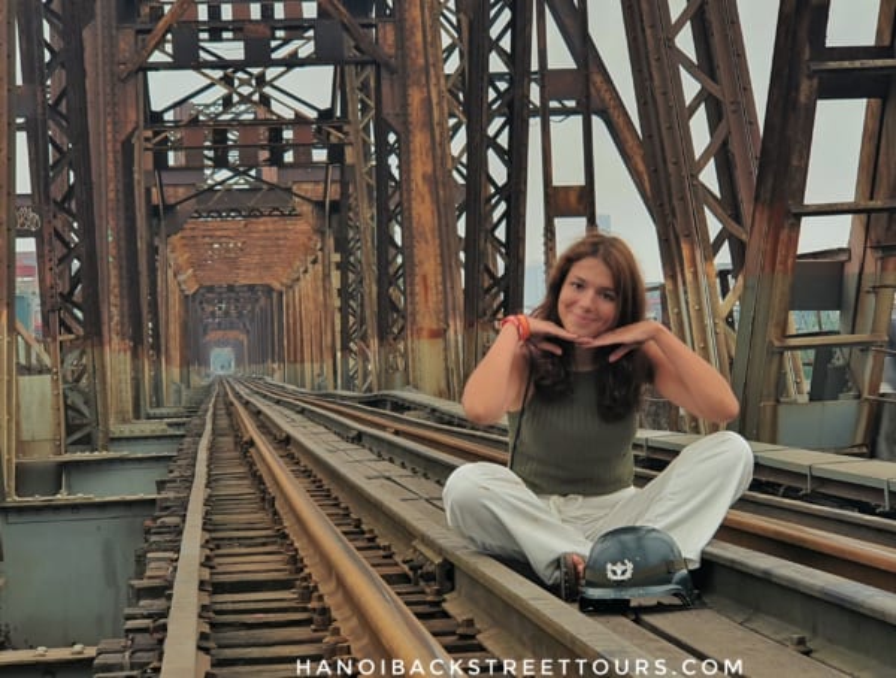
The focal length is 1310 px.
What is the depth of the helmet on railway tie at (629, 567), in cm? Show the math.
Endpoints: (580, 586), (693, 586)
Physical size ≈ 31.6 cm
Size in the image = 693 - 580 = 113 px
Distance from the camera = focal length · physical size / size in the image = 1310 · 31.6 / 113 = 366.3 cm
